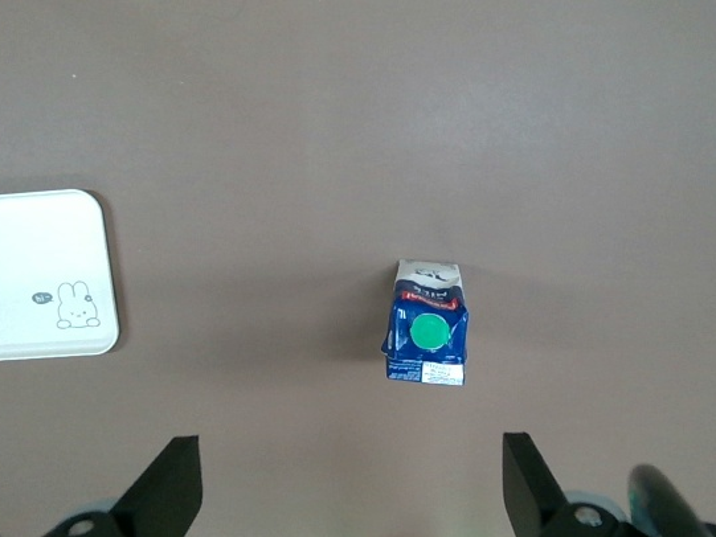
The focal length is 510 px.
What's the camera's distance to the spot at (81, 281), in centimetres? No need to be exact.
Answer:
69 centimetres.
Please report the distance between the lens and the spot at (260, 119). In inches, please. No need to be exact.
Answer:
25 inches.
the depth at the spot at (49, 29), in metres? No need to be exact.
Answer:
0.65 metres.
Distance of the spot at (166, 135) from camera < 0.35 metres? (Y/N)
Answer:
N.
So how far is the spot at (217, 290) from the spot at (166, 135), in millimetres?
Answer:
208 millimetres.
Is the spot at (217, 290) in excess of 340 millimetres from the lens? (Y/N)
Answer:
Y.
